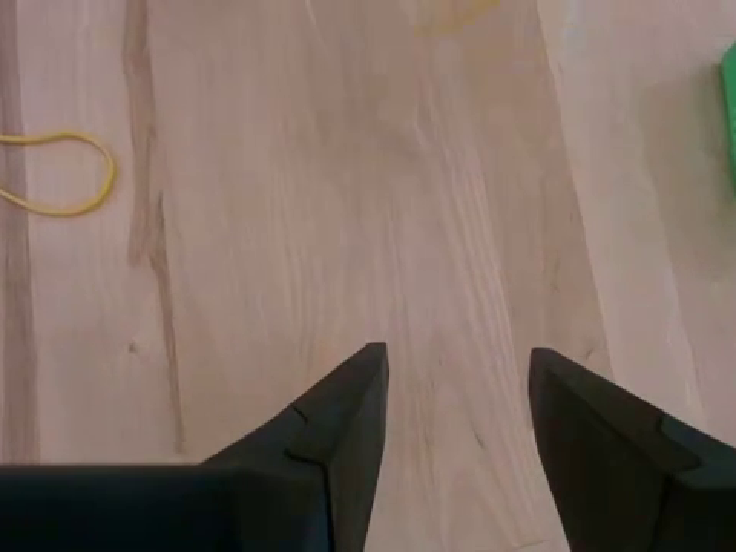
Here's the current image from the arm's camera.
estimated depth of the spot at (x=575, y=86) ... 248 millimeters.
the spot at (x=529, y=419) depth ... 214 millimeters.
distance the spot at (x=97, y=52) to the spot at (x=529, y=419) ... 240 millimeters.
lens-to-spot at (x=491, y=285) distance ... 222 millimeters.
